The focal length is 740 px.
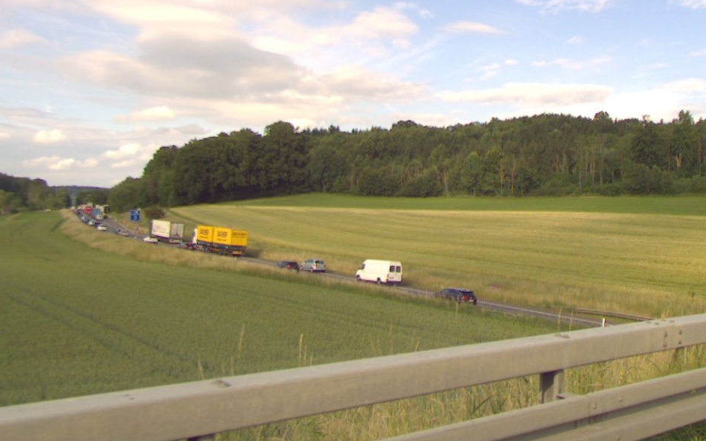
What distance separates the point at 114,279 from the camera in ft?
235

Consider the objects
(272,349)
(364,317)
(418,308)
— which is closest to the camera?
(272,349)

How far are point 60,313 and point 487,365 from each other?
93.4 feet

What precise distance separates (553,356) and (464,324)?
9.33 meters

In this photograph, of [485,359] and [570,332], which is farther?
[570,332]

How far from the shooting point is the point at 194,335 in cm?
4149

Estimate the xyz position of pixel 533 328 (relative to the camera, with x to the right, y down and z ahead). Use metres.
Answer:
(11.05, 6.34, 44.52)

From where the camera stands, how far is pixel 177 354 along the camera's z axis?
37.1m

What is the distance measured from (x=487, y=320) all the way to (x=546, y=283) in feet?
86.7

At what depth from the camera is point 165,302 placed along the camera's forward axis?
179ft

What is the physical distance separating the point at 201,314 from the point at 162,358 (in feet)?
47.3

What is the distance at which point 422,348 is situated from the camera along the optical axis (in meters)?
38.6

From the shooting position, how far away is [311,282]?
71.2 meters

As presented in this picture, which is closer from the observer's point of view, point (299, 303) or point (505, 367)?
point (505, 367)

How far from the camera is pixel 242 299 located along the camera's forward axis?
190 feet

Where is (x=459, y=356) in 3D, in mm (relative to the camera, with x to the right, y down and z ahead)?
(5307, 6452, 36401)

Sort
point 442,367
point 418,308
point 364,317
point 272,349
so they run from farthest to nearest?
point 418,308 > point 364,317 > point 272,349 > point 442,367

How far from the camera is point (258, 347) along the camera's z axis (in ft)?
126

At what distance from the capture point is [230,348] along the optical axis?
125ft

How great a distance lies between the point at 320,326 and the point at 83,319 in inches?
562

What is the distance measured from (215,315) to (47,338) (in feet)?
36.9

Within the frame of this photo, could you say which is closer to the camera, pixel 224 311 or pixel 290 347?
pixel 290 347

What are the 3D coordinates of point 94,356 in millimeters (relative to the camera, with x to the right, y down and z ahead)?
(-12032, 6171, 36088)
